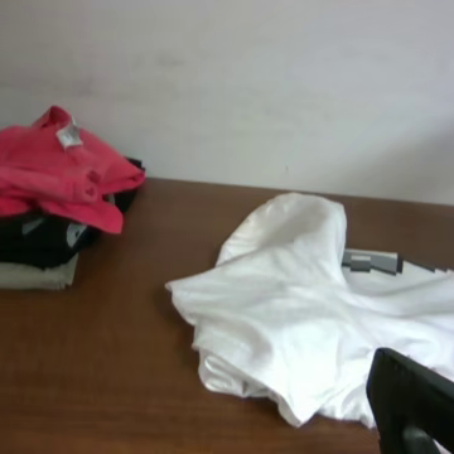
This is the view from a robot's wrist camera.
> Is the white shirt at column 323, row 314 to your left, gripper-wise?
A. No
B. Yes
A
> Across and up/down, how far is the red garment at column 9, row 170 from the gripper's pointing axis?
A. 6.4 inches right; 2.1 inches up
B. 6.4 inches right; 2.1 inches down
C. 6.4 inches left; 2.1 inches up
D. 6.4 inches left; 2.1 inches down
D
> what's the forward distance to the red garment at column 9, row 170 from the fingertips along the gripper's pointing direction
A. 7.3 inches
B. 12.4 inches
B
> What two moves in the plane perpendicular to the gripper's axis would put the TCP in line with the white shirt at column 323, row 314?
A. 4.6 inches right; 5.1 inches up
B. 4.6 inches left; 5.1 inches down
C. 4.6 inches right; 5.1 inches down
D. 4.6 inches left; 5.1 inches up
C
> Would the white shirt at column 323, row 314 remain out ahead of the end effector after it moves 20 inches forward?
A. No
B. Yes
A
